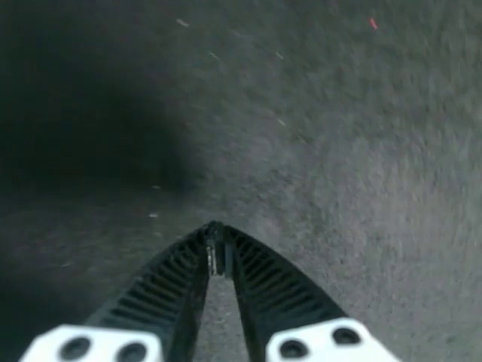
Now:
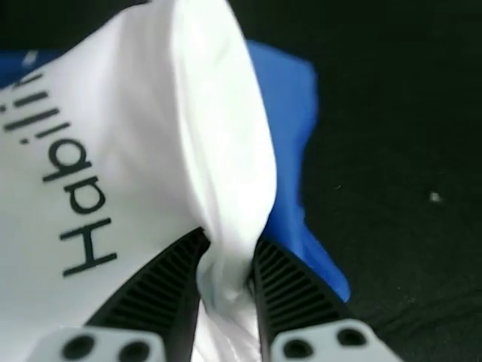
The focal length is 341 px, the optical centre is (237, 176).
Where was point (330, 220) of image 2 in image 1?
out of view
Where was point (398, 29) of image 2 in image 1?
out of view
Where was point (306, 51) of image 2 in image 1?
out of view
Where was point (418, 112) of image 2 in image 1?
out of view
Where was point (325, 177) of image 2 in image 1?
out of view
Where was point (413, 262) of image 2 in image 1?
out of view
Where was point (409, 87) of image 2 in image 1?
out of view
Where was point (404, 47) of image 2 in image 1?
out of view
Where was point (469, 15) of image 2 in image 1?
out of view
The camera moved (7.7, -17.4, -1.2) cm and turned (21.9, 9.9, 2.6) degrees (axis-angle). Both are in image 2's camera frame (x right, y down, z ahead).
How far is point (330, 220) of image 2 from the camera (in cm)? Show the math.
In image 1: out of view, so can't triangulate
Depth ~ 20.8 cm
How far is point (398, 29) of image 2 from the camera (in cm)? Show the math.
In image 1: out of view, so can't triangulate
Depth ~ 23.8 cm
